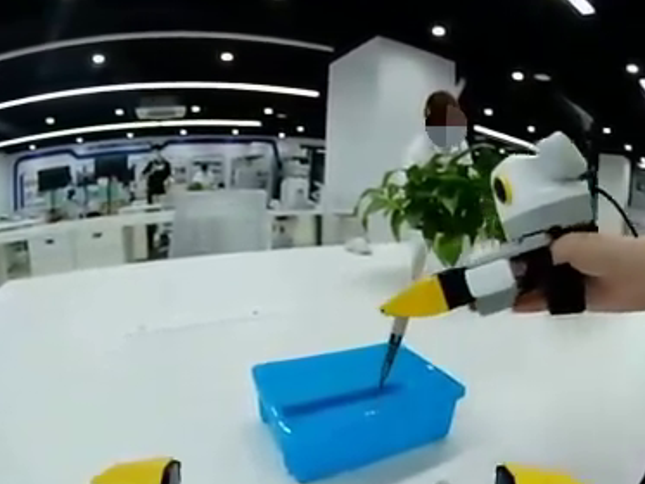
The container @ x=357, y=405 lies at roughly 35 cm from the camera.
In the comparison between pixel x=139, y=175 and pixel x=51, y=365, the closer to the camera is pixel x=51, y=365.
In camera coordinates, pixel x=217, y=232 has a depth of 165 cm.
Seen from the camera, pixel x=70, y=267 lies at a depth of 217 cm.
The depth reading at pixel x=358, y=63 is 336 cm.
